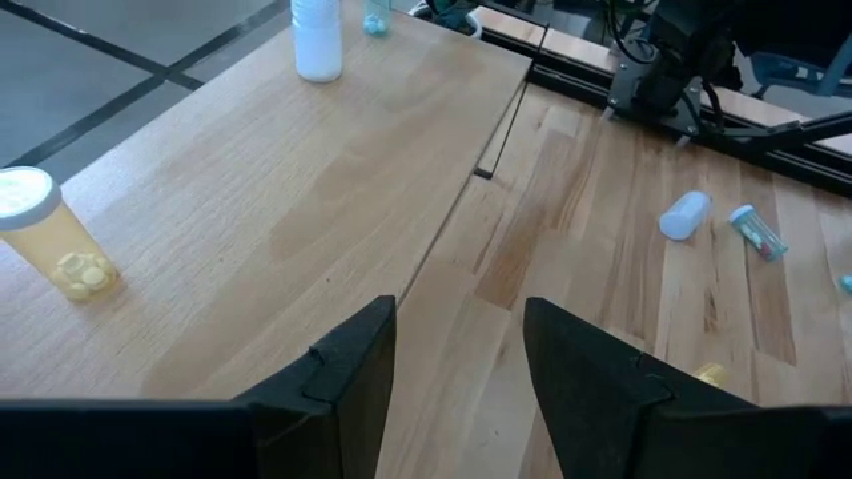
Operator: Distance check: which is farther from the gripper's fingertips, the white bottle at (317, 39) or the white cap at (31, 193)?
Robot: the white bottle
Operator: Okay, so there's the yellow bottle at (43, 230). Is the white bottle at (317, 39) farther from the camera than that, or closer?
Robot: farther
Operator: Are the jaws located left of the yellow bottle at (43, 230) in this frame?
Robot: nope
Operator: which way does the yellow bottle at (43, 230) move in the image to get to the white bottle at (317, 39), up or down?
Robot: up
